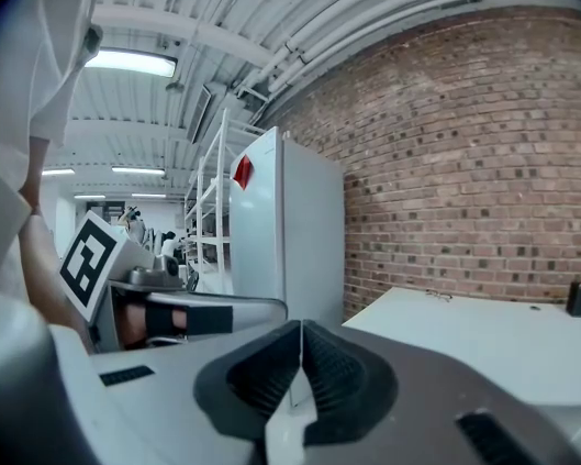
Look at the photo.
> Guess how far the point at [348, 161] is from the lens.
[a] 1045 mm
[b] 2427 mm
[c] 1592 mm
a
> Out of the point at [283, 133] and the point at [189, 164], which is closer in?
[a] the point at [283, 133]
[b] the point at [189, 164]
a
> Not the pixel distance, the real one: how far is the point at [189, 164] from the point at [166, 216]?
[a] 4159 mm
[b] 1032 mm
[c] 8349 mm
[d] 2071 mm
d
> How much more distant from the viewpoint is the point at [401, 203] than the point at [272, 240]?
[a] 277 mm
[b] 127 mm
b
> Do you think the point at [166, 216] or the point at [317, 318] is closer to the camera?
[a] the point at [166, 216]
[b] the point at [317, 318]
b
